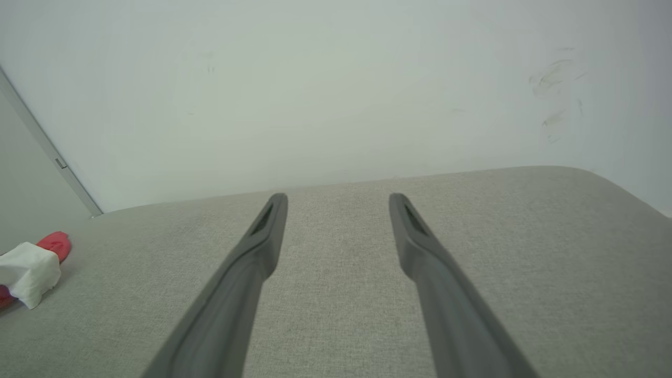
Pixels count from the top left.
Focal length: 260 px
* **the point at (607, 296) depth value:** 8.5in.
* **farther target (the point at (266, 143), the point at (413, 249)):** The point at (266, 143).
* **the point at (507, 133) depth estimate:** 22.5in.
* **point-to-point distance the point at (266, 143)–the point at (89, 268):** 16.9in.
